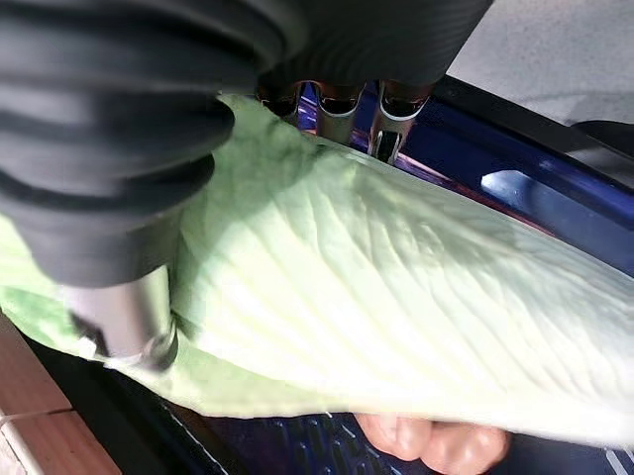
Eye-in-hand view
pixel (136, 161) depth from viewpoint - 0.04 m
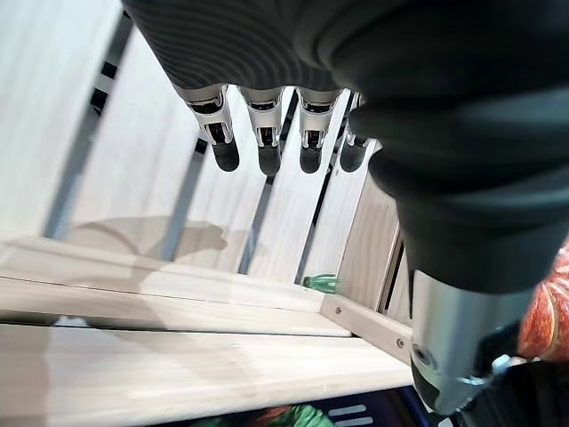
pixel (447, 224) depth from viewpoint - 0.05 m
